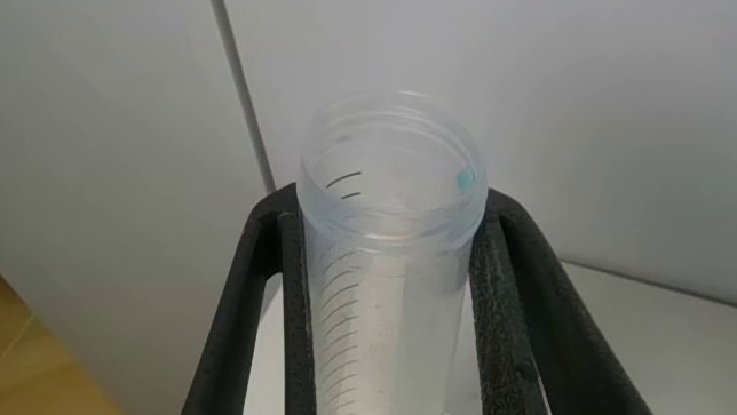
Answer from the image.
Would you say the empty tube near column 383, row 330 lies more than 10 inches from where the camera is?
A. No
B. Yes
A.
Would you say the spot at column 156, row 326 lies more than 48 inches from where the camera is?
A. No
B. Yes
A.
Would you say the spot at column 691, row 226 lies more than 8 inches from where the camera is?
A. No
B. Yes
B.
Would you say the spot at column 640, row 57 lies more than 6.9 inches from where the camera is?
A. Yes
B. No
A.
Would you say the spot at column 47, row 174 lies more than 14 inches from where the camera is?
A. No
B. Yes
B.
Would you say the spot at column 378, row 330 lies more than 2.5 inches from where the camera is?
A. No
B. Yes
B.
